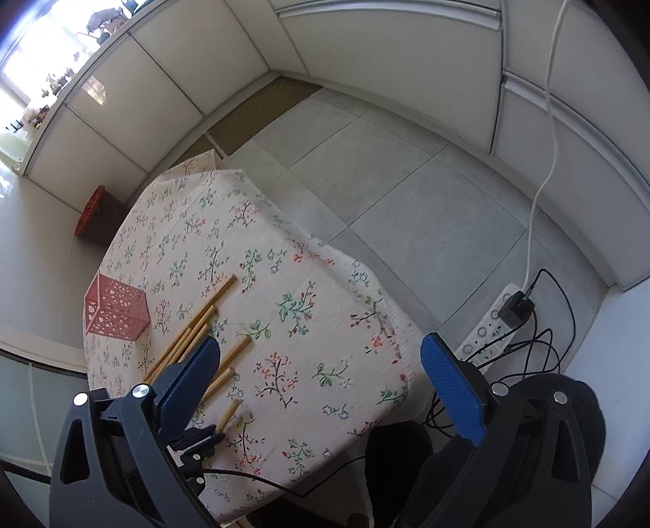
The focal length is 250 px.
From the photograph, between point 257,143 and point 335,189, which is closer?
point 335,189

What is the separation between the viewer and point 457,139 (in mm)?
503

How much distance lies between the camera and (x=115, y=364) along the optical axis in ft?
1.12

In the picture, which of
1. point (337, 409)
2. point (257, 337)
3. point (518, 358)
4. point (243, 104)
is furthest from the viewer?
point (243, 104)

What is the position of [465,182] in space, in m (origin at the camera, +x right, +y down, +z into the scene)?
(0.348, -0.207, 0.504)

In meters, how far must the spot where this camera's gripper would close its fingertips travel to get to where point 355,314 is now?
0.10

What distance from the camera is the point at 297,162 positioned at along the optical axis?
71.6 cm

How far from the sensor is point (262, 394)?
0.754 ft

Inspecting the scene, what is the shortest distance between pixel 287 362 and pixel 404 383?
113 mm

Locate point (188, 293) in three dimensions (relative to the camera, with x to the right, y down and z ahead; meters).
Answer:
(-0.186, 0.036, 0.317)

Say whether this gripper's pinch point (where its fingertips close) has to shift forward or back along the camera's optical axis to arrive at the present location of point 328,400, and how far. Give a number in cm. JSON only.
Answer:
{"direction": "forward", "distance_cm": 7.8}

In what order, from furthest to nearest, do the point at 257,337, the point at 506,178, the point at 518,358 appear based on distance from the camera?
the point at 506,178
the point at 518,358
the point at 257,337

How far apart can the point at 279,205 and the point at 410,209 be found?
1.152ft

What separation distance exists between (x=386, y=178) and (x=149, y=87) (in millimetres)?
1084

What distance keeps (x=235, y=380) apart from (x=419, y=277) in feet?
1.27

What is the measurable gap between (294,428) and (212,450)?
9.7 centimetres

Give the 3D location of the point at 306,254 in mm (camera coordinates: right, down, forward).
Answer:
(-16, -16, 278)

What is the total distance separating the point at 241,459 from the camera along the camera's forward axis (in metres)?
0.21

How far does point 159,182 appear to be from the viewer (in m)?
0.46

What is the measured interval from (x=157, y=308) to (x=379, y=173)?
575 mm

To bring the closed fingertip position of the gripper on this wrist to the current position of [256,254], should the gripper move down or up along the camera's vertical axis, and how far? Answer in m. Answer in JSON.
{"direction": "up", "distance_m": 0.053}

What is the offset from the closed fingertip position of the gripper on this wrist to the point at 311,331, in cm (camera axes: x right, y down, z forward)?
(-1.0, 2.4, 10.7)

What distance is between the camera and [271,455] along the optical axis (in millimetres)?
202

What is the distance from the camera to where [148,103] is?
736 mm

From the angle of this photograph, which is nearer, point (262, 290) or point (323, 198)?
point (262, 290)

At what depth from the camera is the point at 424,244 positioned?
0.50 meters

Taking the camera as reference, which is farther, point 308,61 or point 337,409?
point 308,61
